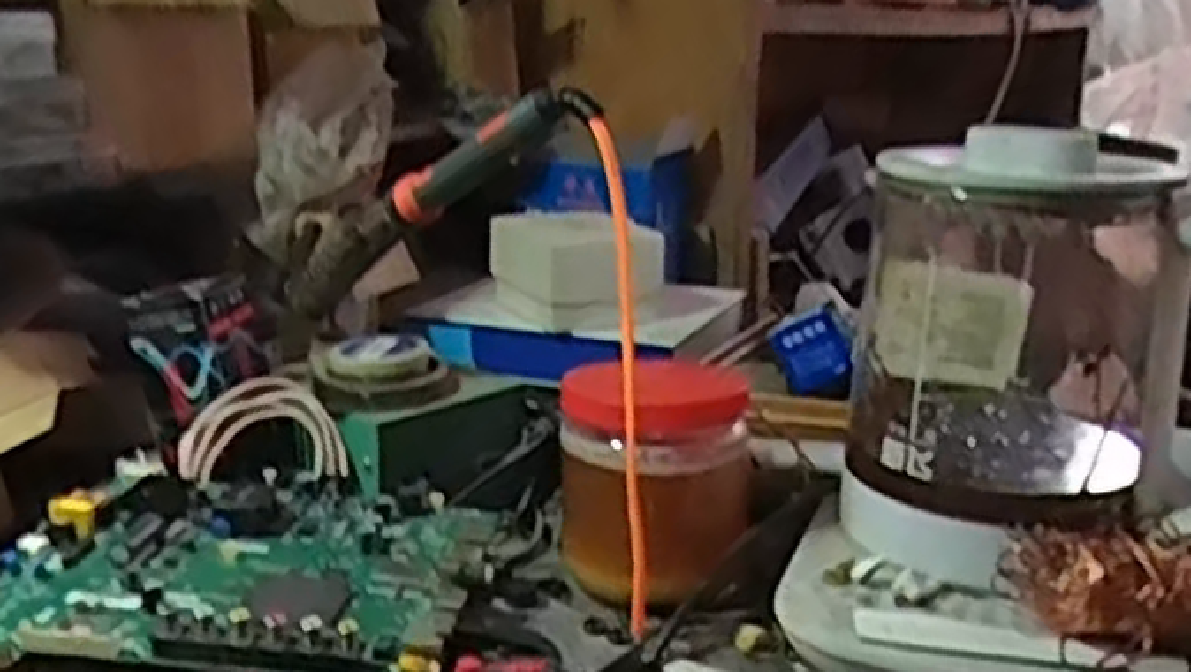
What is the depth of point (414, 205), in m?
0.640
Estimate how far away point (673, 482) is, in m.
0.586
